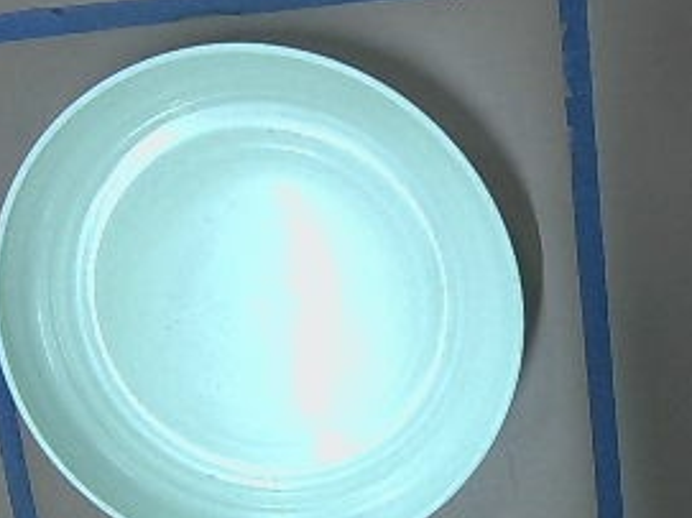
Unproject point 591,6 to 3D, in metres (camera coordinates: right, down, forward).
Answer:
(0.086, -0.089, 0.414)

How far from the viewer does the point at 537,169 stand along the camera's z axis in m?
0.430

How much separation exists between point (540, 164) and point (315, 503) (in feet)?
0.511

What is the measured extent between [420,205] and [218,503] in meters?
0.143

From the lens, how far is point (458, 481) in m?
0.436

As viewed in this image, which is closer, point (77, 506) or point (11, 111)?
point (11, 111)

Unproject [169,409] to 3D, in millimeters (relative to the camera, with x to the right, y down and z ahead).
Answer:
(-68, 58, 470)

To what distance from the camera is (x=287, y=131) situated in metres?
0.434

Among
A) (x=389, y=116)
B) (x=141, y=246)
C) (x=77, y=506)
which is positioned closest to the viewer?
(x=389, y=116)

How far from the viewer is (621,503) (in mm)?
455

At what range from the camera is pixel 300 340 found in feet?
1.492

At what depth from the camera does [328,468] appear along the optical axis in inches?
18.17

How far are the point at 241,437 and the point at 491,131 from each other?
0.501ft

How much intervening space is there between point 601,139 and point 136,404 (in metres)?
0.204

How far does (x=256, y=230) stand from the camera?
448 mm

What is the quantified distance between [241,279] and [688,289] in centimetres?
16.6

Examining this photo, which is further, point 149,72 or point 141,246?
point 141,246

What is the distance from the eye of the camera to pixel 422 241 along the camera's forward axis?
1.428ft

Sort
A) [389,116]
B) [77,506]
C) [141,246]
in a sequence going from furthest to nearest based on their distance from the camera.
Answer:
[77,506], [141,246], [389,116]

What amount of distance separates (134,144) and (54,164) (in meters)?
0.029

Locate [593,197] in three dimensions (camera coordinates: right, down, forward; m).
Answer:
(0.090, -0.022, 0.430)

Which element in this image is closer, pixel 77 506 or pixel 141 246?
pixel 141 246

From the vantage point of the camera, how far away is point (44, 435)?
46.0 centimetres
